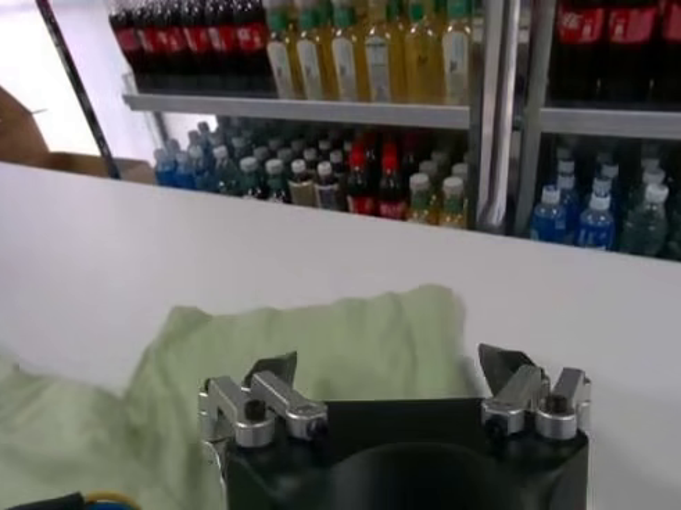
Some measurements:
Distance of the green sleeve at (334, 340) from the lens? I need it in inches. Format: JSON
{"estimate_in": 9.7}
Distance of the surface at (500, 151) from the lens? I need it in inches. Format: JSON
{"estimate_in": 27.1}
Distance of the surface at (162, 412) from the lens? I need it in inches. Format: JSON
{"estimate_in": 8.7}
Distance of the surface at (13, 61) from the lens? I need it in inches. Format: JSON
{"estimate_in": 91.7}
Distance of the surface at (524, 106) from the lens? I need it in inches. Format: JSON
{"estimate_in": 27.7}
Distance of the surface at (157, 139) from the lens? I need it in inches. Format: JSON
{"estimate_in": 83.7}
